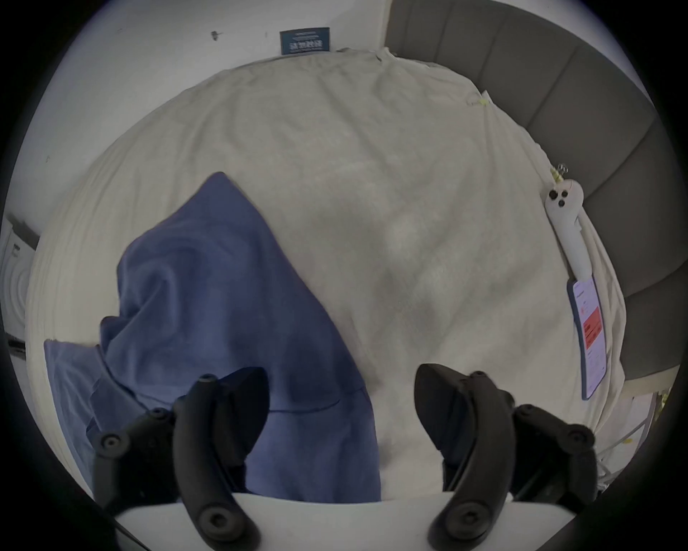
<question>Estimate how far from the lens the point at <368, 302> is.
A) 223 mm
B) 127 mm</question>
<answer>B) 127 mm</answer>
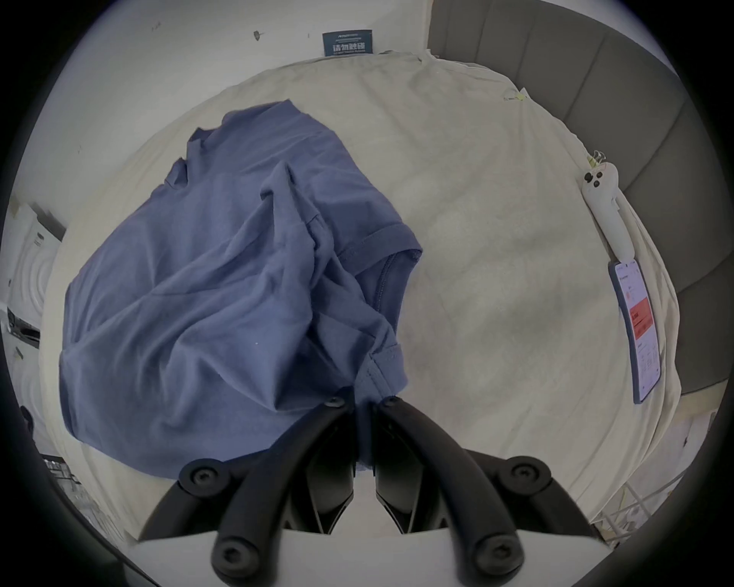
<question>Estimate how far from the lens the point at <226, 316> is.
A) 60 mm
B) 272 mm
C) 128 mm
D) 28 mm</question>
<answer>C) 128 mm</answer>
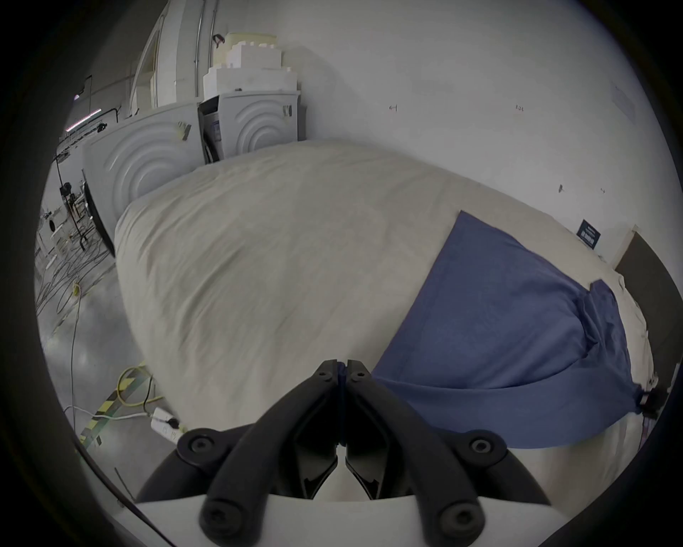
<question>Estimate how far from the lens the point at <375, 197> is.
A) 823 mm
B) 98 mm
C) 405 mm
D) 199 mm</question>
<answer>C) 405 mm</answer>
